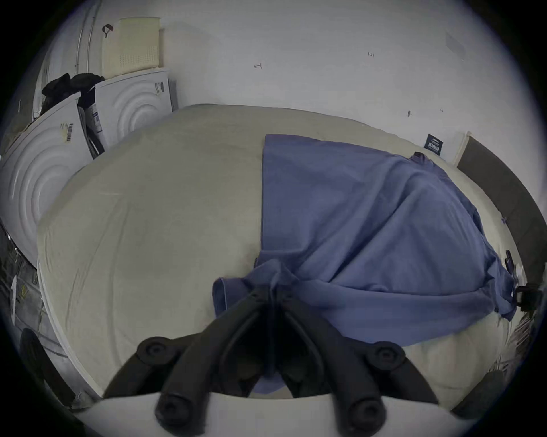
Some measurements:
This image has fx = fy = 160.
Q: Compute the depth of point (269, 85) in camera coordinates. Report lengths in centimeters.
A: 75 cm.
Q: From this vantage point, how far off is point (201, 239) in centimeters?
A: 15 cm.
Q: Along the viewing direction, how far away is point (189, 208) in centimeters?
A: 18 cm.
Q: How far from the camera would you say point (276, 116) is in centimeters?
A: 53 cm.
